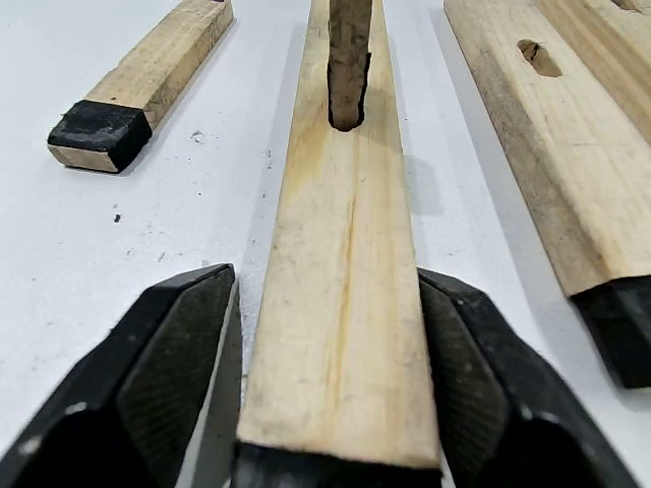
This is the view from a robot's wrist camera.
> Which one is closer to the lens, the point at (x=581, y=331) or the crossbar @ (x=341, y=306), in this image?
The crossbar @ (x=341, y=306).
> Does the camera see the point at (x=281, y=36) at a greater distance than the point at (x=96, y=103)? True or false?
True.
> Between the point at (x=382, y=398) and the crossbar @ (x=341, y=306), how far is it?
Around 0.022m.
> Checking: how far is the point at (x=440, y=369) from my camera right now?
Around 0.069m.
